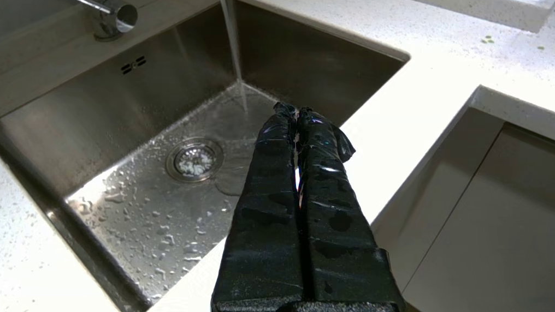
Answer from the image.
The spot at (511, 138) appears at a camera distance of 51 cm.
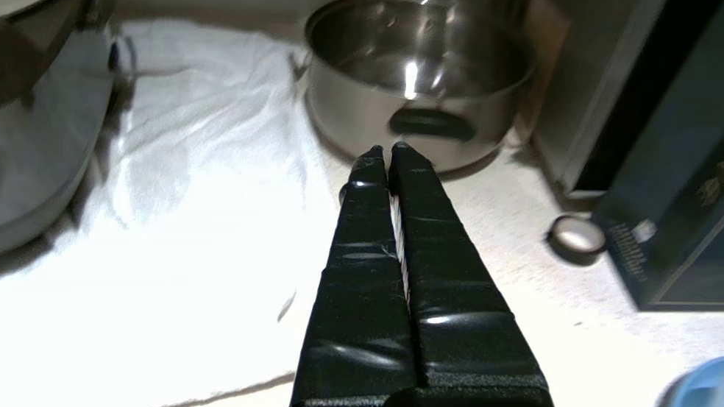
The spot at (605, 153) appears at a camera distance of 45 cm.
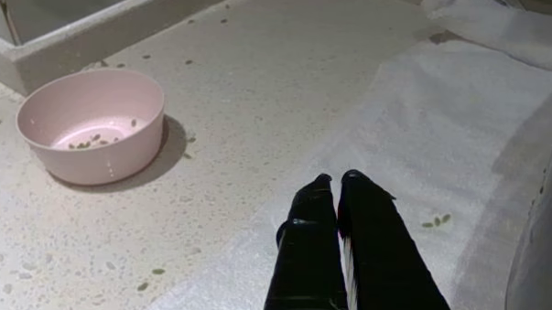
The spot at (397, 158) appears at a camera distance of 49 cm.
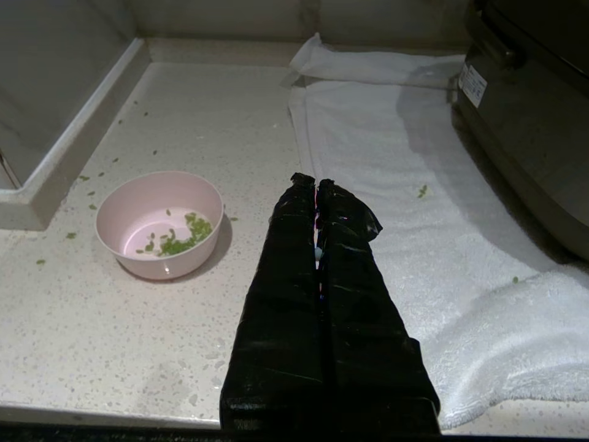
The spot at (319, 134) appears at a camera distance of 55 cm.
